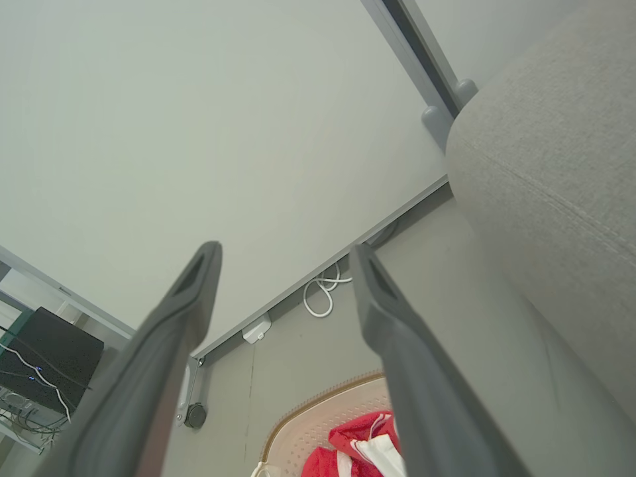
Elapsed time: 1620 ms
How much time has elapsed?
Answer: 1620 ms
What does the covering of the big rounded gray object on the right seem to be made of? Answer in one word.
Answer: Fabric
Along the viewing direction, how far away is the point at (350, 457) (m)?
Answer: 0.485m
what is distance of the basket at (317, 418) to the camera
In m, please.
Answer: 0.523m
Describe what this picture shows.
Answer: Between two gray gripper fingers, a tilted view shows a large white panel, a gray floor with a white cable, a light basket holding red and white fabric, and a rounded gray upholstered piece on the right.
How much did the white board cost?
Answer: The photo doesn't show what the board cost, so I can't tell.
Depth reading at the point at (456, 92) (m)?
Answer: 0.691m
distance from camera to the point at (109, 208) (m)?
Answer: 0.701m
